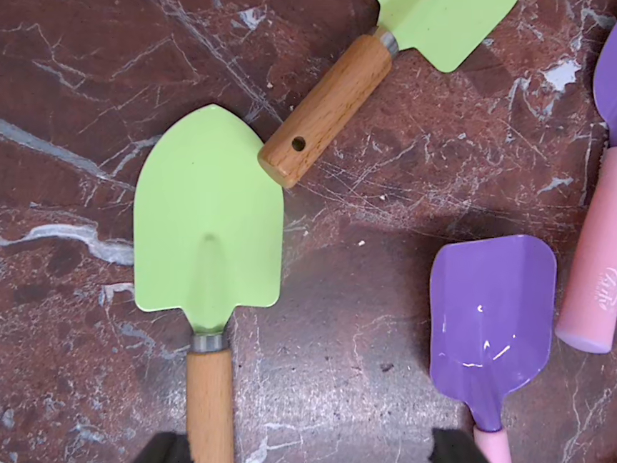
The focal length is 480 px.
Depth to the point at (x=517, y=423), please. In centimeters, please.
~28.9 cm
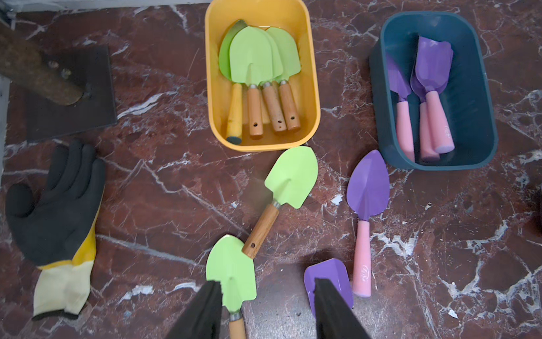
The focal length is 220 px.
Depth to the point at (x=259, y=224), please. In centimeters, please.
~33.9 cm
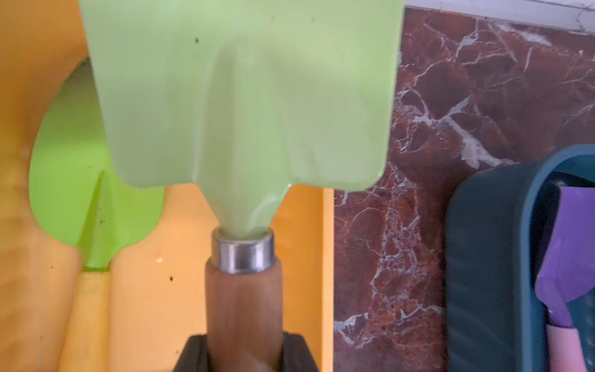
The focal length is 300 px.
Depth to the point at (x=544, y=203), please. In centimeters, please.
~27.1 cm
